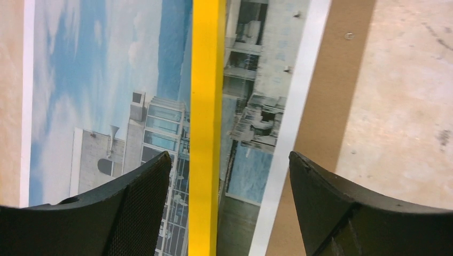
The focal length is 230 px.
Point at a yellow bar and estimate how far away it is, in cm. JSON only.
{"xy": [208, 37], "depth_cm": 15.7}
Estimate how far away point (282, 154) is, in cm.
19.1
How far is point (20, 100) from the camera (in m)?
0.263
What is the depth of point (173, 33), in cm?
20.2
